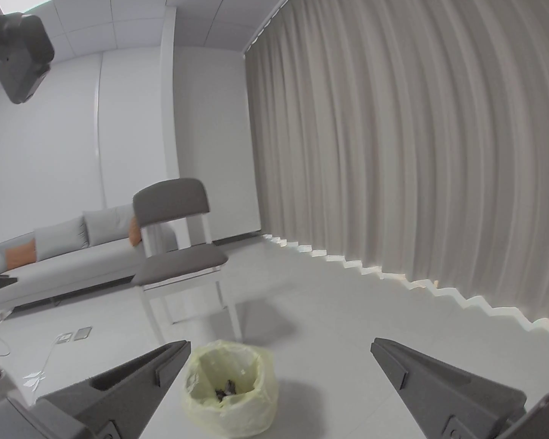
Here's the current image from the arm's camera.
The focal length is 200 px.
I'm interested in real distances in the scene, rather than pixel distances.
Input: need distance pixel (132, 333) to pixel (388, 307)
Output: 150.6 centimetres.
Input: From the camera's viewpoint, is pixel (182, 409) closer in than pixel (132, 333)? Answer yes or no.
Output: Yes.
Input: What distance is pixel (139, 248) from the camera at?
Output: 155.6 centimetres.
